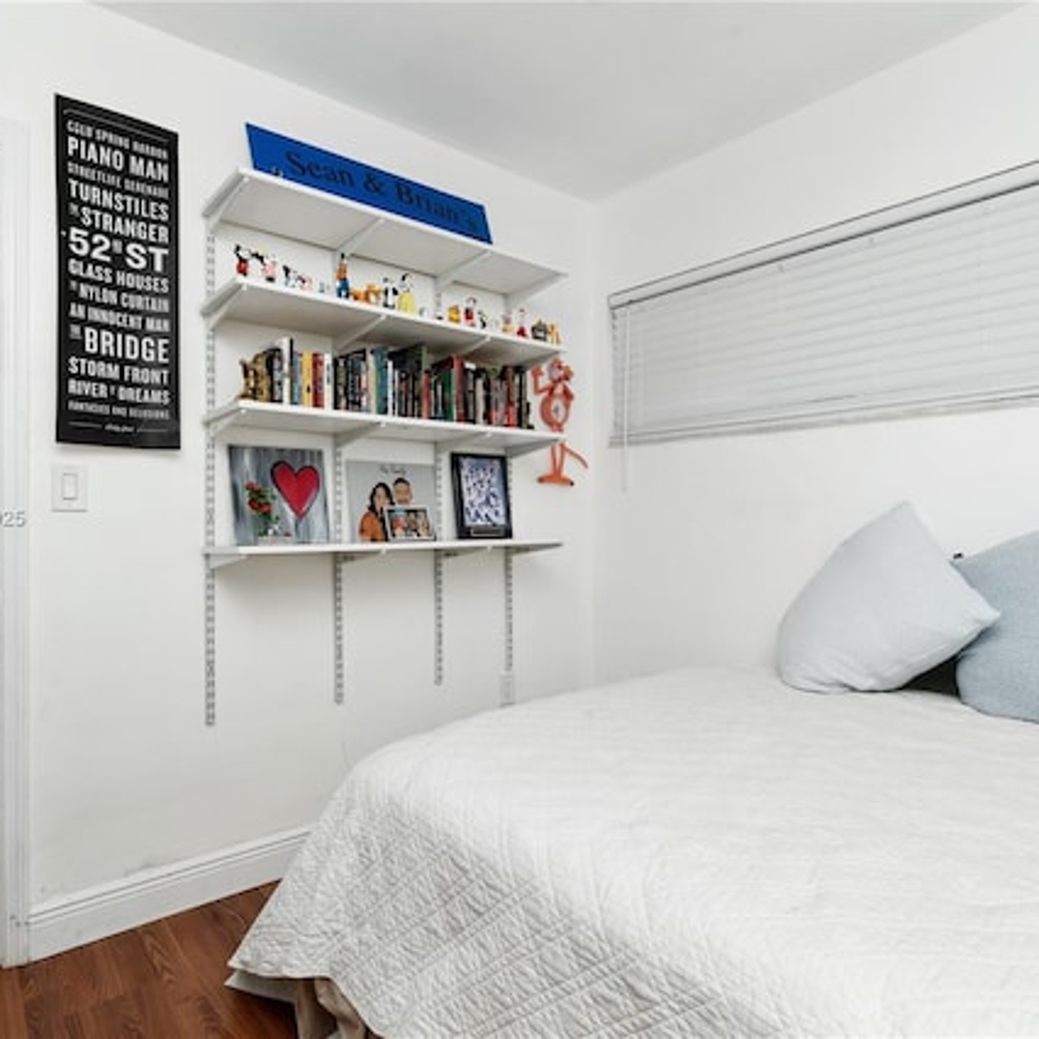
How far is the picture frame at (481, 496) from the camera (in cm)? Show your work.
Endpoints: (478, 454), (484, 539)
Actual size ≈ 30.7 cm
Size in the image = √((484 - 478)² + (539 - 454)²) = 85 px
Focal length ≈ 730 px
Distance from the camera = focal length × actual size / size in the image = 730 × 30.7 / 85 = 263.7 cm
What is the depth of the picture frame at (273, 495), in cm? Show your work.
Endpoints: (230, 495), (327, 495)
Actual size ≈ 28.0 cm
Size in the image = 327 - 230 = 97 px
Distance from the camera = focal length × actual size / size in the image = 730 × 28.0 / 97 = 210.7 cm
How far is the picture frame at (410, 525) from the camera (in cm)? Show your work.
Endpoints: (387, 523), (431, 523)
Actual size ≈ 14.4 cm
Size in the image = 431 - 387 = 44 px
Distance from the camera = focal length × actual size / size in the image = 730 × 14.4 / 44 = 238.9 cm
